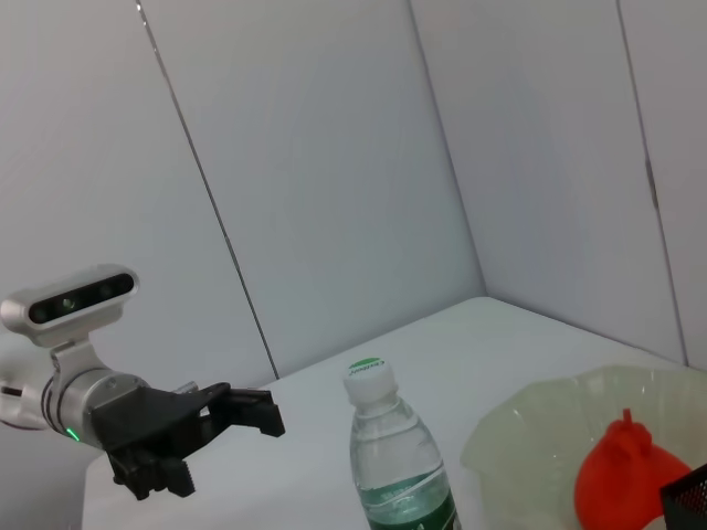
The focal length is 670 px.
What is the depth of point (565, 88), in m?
0.680
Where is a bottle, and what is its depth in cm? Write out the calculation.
Location: (400, 465)
Edges: (350, 461), (433, 438)
Span in the image = √((433 − 350)² + (461 − 438)²) = 86 px
Physical span ≈ 5.6 cm
Distance from the camera = focal length × physical span / span in the image = 670 × 5.6 / 86 = 43.6 cm
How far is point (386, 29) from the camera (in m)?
0.912
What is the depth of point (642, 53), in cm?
57.2
